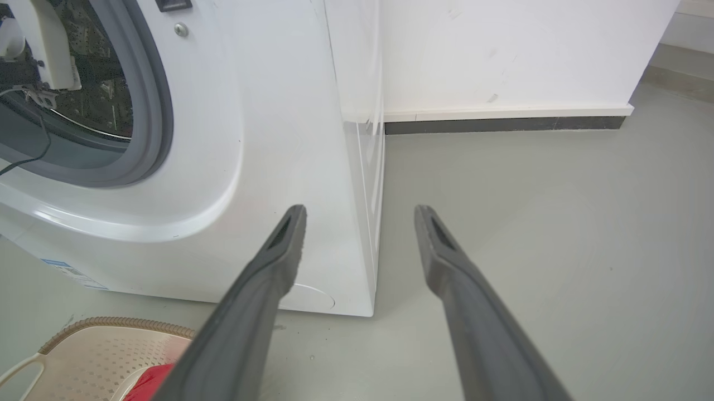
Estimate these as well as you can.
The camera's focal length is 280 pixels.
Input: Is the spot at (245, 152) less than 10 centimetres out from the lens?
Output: no
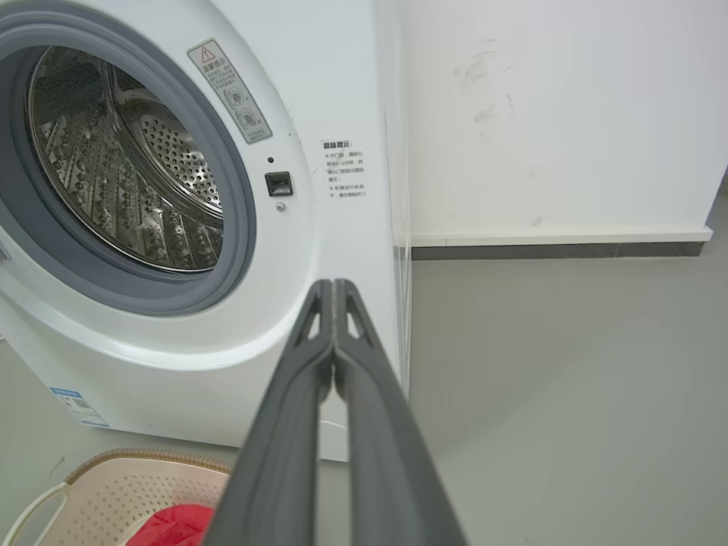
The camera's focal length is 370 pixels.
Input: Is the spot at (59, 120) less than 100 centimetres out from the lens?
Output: yes
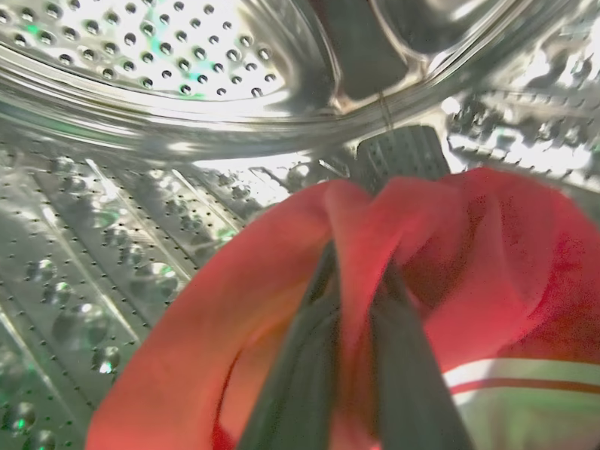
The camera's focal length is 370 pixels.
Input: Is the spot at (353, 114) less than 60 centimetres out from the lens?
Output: yes
